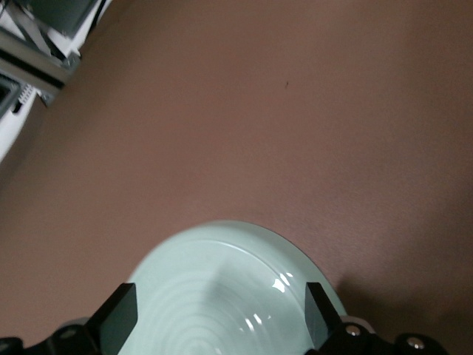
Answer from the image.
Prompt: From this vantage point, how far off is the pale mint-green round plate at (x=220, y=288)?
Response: Roughly 0.166 m.

